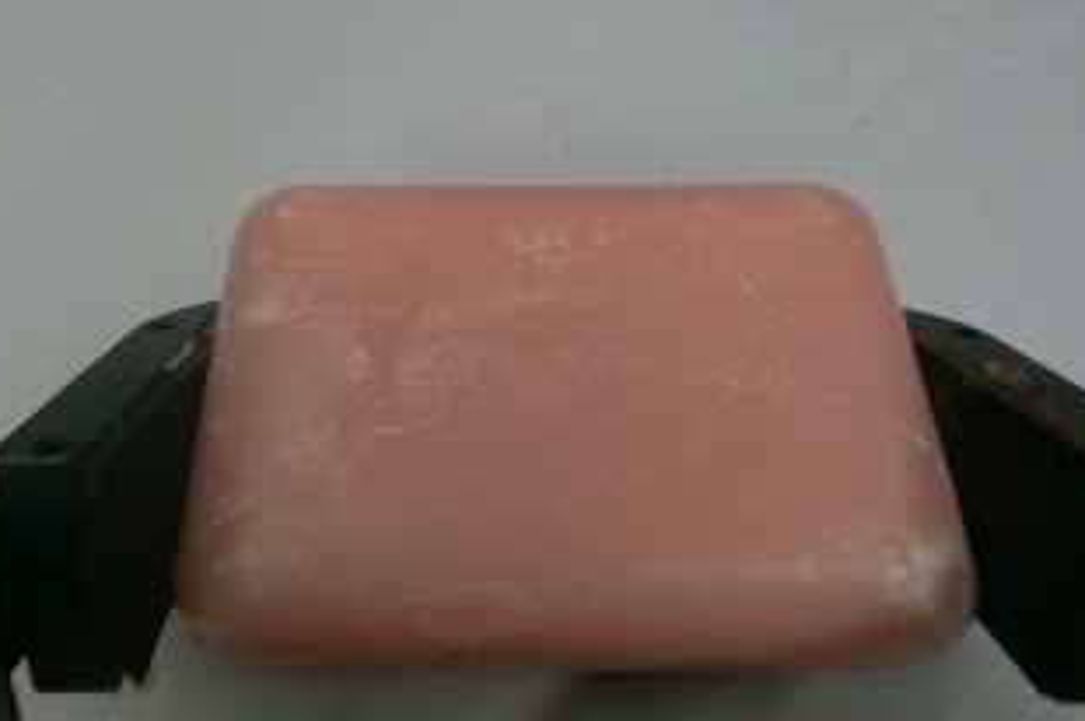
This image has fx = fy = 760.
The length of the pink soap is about seven centimetres.
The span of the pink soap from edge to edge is four centimetres.
